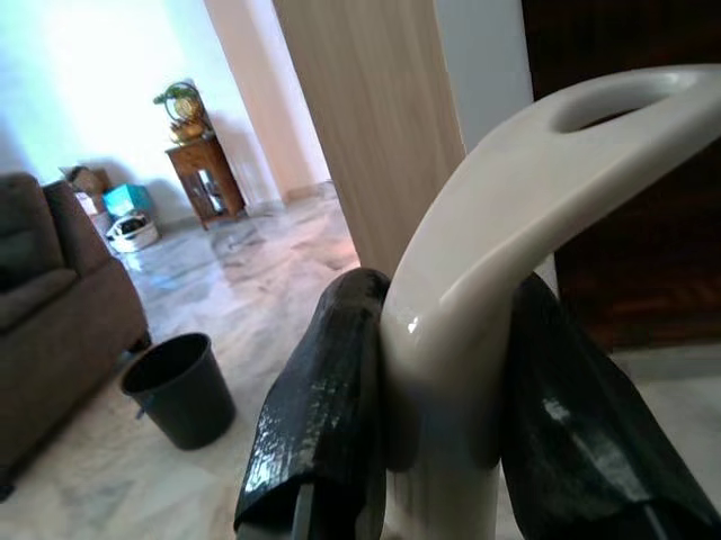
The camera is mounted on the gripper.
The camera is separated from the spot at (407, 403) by 7 cm.
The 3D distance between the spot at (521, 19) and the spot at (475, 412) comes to 88 cm.
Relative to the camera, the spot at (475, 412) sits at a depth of 7 cm.
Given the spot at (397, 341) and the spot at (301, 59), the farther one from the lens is the spot at (301, 59).
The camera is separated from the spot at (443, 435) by 7 cm.
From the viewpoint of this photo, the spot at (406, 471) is 7 cm away.
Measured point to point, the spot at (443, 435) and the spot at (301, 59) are 117 cm apart.
